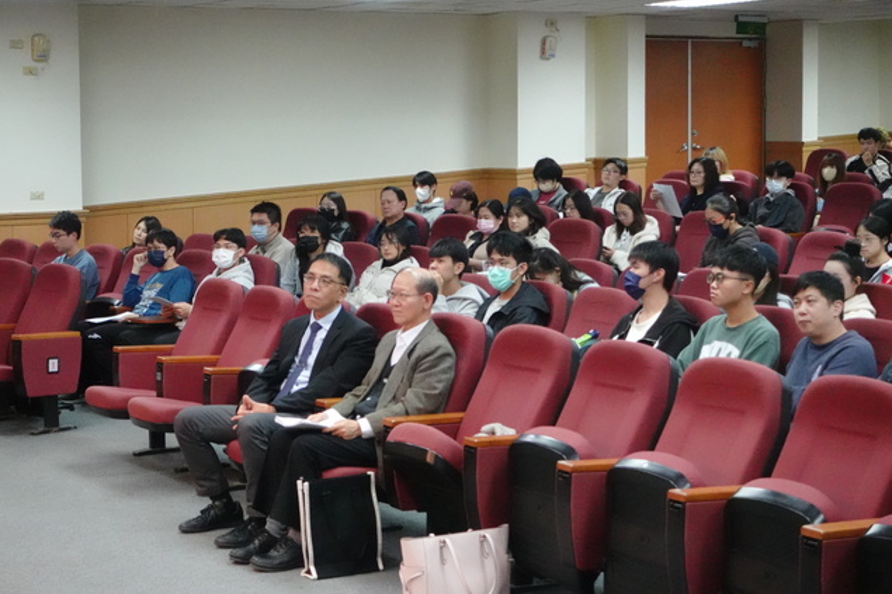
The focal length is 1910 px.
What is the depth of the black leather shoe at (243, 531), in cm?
795.5
